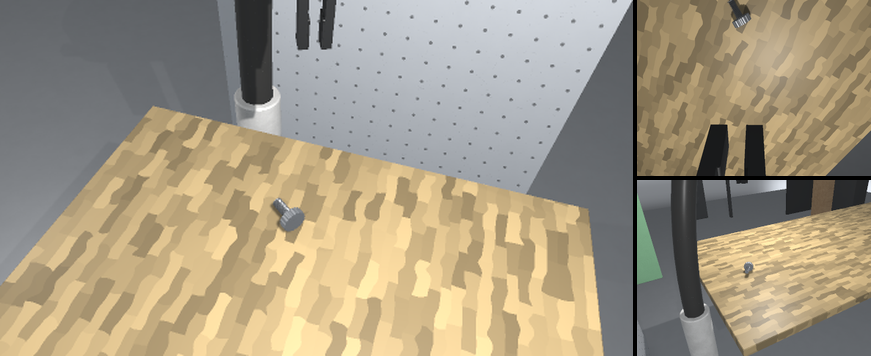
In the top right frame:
* **less depth (the bolt located at column 739, row 15 vs the surface at column 678, row 145):** bolt located at column 739, row 15
* **sensor-to-surface at column 772, row 119 distance (m):** 0.55
* **closer to camera (the surface at column 799, row 139 vs the surface at column 756, row 81):** surface at column 756, row 81
* **spatial distance the bolt located at column 739, row 15 to the surface at column 772, row 119 (m):** 0.29
* **depth order the surface at column 826, row 126 vs the surface at column 770, row 13 - farther:** surface at column 826, row 126
* **lens-to-surface at column 642, row 73 distance (m):** 0.49
